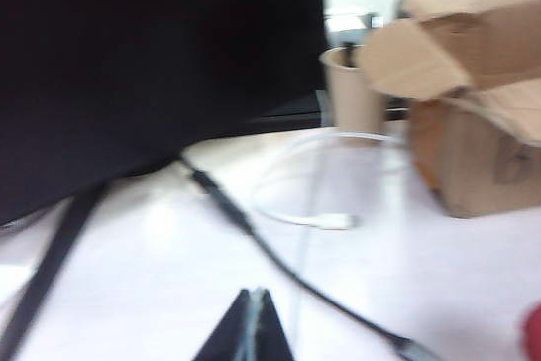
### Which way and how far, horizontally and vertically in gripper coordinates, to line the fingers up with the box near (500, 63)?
Right 18.6 centimeters; down 7.0 centimeters

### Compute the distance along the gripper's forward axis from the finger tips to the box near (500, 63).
31.9 centimeters

